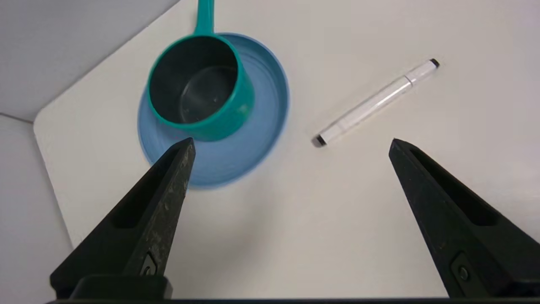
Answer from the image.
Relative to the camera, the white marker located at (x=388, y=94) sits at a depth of 30 cm.
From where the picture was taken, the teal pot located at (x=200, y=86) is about 36 cm away.
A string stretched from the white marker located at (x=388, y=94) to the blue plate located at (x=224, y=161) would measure 20 cm.
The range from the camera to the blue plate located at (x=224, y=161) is 34 cm.
